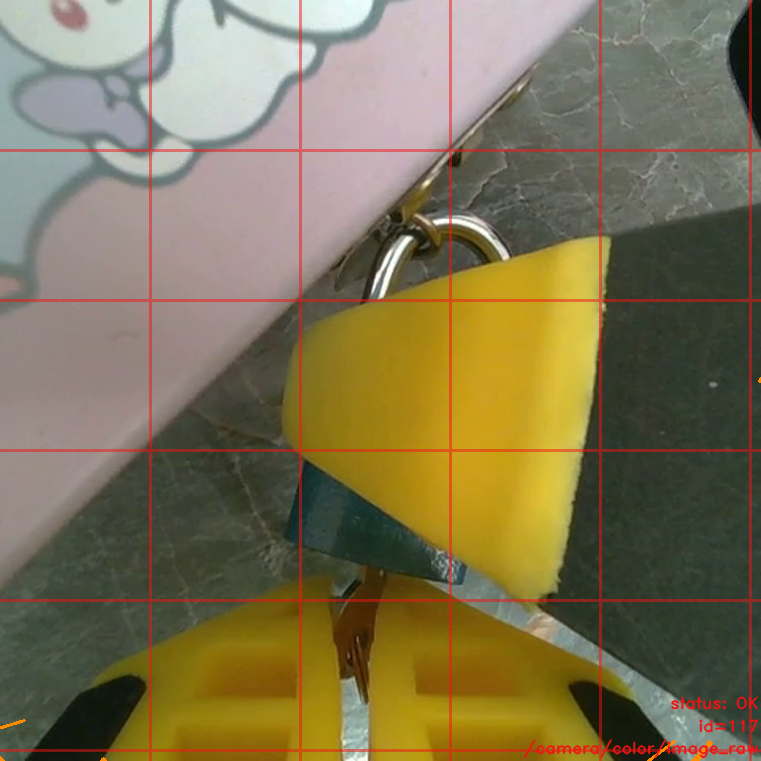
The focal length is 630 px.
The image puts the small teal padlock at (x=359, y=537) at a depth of three inches.
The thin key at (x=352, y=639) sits three inches from the camera.
